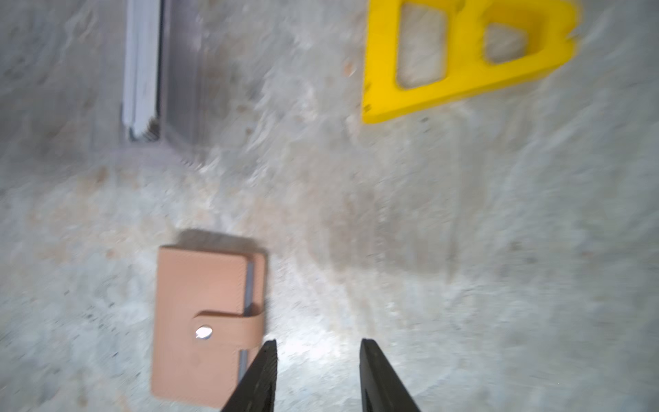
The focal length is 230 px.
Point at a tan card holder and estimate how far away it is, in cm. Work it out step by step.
Pixel: (204, 281)
Opposite edges: (154, 325), (263, 331)
Size in pixels = sqrt((263 - 154)^2 + (331 - 325)^2) = 109 px
Real size: about 8.7 cm
Distance from the camera = focal length * real size / size in pixels = 230 * 8.7 / 109 = 18.4 cm
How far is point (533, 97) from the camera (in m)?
0.158
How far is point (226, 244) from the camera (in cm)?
18.6
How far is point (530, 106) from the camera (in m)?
0.158
